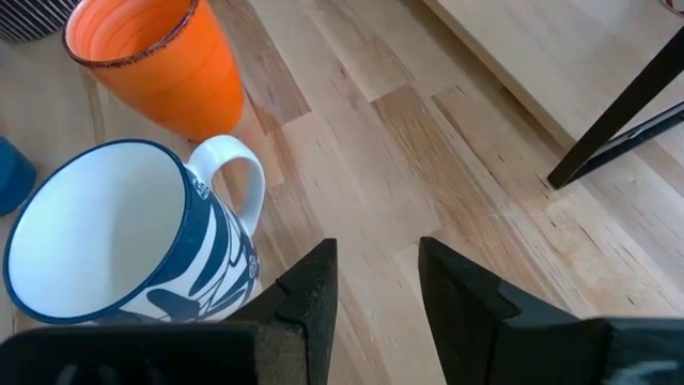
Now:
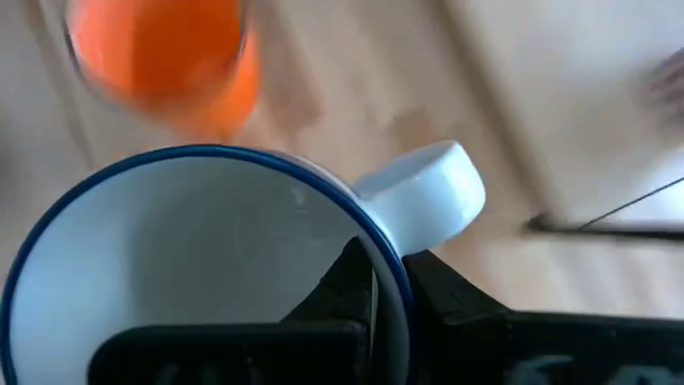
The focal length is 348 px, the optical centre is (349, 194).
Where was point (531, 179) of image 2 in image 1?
[531, 98]
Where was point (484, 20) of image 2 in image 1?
out of view
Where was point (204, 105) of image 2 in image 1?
[158, 50]
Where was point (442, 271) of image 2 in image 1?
on the gripper
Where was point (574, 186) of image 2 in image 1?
[589, 95]
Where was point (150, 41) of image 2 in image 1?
[142, 42]
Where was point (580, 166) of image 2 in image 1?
[592, 74]
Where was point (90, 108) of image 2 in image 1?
[114, 130]
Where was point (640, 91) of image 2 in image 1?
out of view
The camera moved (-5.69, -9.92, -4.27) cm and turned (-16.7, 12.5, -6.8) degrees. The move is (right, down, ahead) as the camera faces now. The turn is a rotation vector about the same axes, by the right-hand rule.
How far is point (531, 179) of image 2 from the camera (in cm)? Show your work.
Same point in image 1: (531, 98)
Lens distortion: small
With the camera's turn undone = (531, 98) rotated by (16.7, -12.5, 6.8) degrees = (474, 11)
Parallax in y = 11 - 179 = -168 px
Pixels from centre = 11 - 194 = -183 px
Depth = (focal length · move down - pixels from centre · move ahead) / parallax = (348 · (-9.92) - (-183) · (-4.27)) / (-168) = (-3452.16 - 781.41) / (-168) = -4233.57 / (-168) = 25.2 cm
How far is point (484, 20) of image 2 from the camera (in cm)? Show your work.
Same point in image 1: out of view, so can't triangulate
Depth by eye ≈ 26.3 cm
